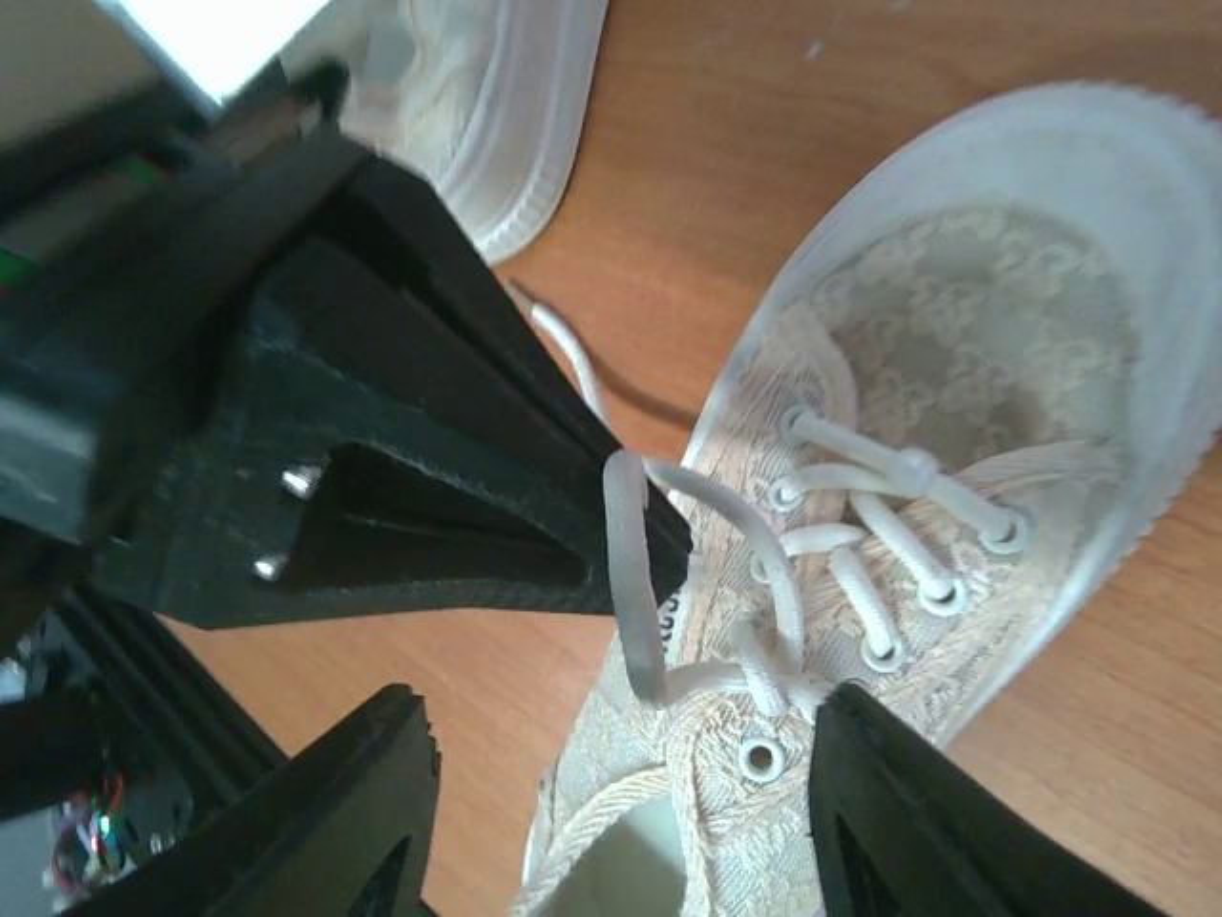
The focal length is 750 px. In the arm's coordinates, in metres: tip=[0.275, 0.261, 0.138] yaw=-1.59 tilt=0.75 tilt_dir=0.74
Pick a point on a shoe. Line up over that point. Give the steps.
Shoe: pixel (965, 400)
Where the gripper would land: (773, 657)
Error right in the picture ≈ 0.028 m
Error up in the picture ≈ 0.051 m
Picture right, in the arm's axes = (cos(yaw), sin(yaw)) = (cos(-1.59), sin(-1.59)) = (-0.019, -1.000)
Picture up, in the arm's axes = (-sin(yaw), cos(yaw)) = (1.000, -0.019)
Move = error right × picture right + error up × picture up = 0.028 × (-0.019, -1.000) + 0.051 × (1.000, -0.019) = (0.050, -0.029) m
Target = tip + move = (0.275, 0.261) + (0.050, -0.029) = (0.325, 0.232) m
Length of the move = √(0.050² + (-0.029)²) = 0.058 m
Lined up to begin with (within 0.02 m)? 0.058 ≥ 0.02, so no
